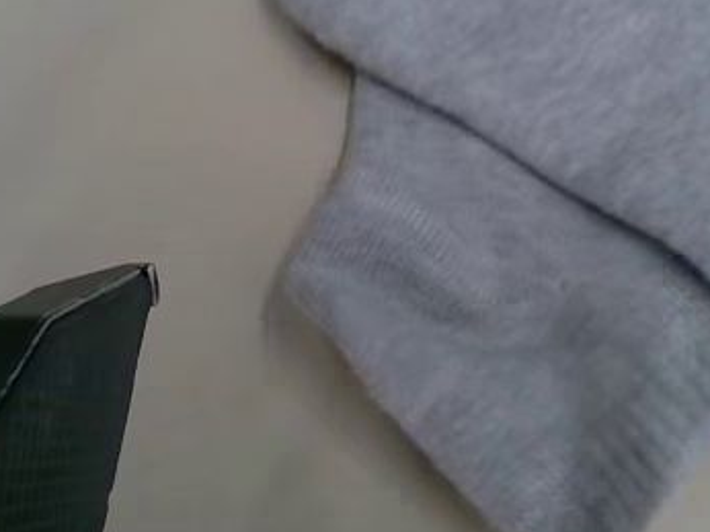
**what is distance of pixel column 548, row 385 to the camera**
12.8 cm

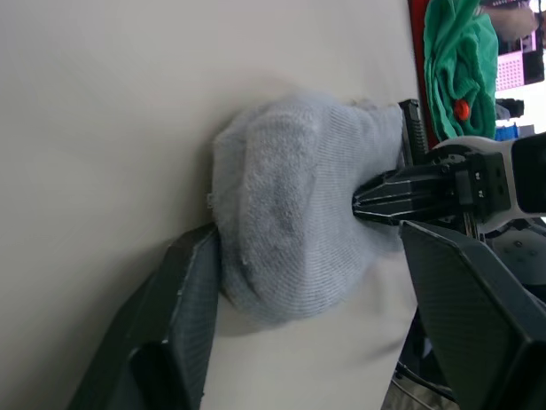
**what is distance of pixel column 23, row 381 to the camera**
6.1 cm

